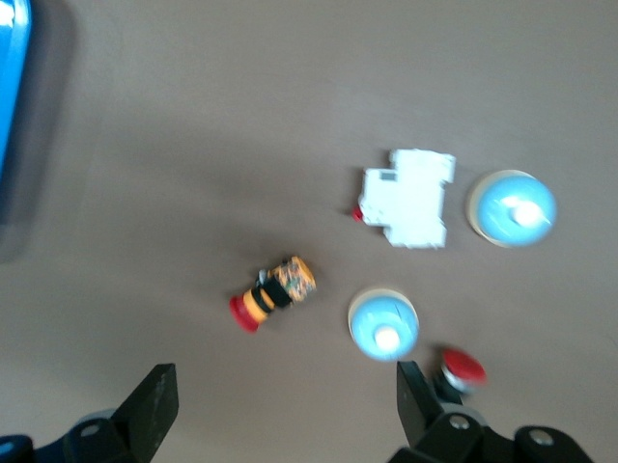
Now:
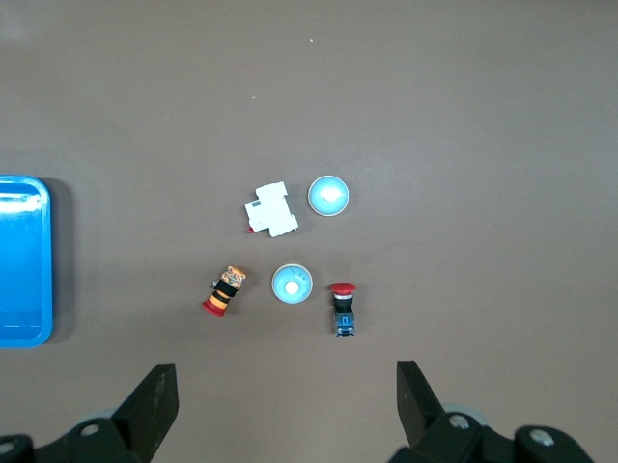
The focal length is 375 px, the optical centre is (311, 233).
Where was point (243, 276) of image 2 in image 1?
[312, 284]
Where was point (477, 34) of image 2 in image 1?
out of view
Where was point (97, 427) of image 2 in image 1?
on the gripper
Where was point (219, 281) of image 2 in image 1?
[271, 277]
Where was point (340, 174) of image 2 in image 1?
[547, 179]
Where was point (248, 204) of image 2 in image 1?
[373, 172]
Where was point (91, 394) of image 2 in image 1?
[24, 352]
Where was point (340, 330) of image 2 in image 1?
hidden
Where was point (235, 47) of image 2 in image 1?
out of view
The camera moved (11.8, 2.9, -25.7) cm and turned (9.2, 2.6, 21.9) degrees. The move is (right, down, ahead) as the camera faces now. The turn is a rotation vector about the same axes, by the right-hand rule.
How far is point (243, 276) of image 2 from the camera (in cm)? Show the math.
Same point in image 1: (312, 284)
Lens distortion: small
Without the rotation = (312, 284) rotated by (-9.2, -2.6, -21.9) degrees = (326, 345)
Disparity in x = 326 − 243 = 83 px
Pixels from centre = 326 − 311 = 15 px
Depth = (focal length × move right − pixels from centre × move ahead) ÷ disparity = (375 × 11.8 − 15 × (-25.7)) ÷ 83 = (4425 − (-385.5)) ÷ 83 = 4810.5 ÷ 83 = 58.0 cm
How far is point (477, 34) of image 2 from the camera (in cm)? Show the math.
Same point in image 1: out of view, so can't triangulate
Estimated depth ≈ 58.7 cm
